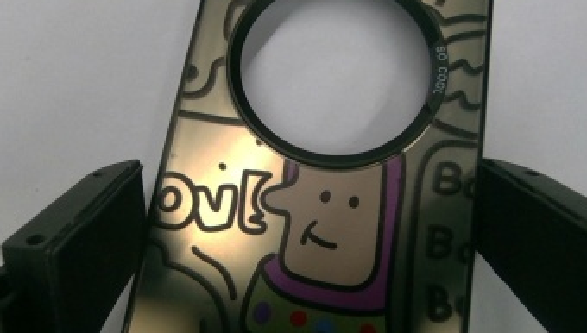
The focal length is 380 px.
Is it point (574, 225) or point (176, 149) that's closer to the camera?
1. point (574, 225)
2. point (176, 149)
1. point (574, 225)
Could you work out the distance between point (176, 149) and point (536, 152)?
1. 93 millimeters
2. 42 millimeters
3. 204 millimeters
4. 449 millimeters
1. 93 millimeters
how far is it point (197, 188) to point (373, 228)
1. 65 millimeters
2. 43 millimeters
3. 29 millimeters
2. 43 millimeters
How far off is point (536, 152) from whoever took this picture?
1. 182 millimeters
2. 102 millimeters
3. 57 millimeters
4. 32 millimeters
2. 102 millimeters
